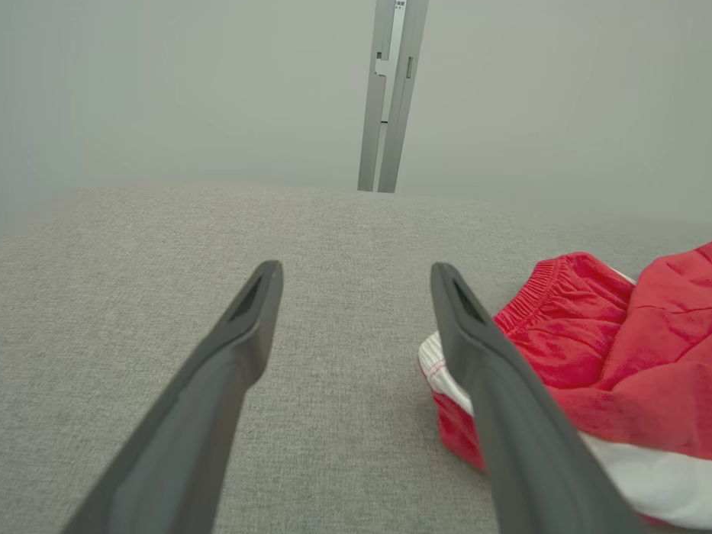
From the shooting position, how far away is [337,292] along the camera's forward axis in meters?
0.282

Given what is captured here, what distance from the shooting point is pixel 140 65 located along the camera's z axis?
0.606 metres

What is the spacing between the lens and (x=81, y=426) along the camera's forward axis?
7.24 inches

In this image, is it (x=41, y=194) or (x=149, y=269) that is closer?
(x=149, y=269)

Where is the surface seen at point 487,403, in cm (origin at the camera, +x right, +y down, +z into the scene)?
(2.4, 2.5, 7.0)

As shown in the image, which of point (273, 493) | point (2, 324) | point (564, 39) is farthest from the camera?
point (564, 39)

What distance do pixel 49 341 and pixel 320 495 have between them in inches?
7.57

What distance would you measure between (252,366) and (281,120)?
67.3cm

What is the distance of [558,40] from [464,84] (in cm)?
17.2

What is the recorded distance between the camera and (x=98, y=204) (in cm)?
37.9

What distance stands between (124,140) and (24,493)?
684 millimetres

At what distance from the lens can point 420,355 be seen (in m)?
0.180

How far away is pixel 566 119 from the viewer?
708 mm

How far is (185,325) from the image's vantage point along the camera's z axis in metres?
0.242

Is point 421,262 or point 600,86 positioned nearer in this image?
point 421,262

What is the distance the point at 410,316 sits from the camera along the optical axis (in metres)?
0.267

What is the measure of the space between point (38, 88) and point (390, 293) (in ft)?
2.472

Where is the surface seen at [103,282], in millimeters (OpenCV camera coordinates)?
(-189, 12, 270)

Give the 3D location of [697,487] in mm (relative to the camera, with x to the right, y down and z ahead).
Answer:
(168, 109, 180)

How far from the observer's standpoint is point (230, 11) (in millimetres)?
571

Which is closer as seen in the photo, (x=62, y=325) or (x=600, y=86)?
(x=62, y=325)

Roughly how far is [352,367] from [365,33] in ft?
1.939

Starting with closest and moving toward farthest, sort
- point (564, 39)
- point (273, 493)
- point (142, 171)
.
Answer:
point (273, 493), point (564, 39), point (142, 171)
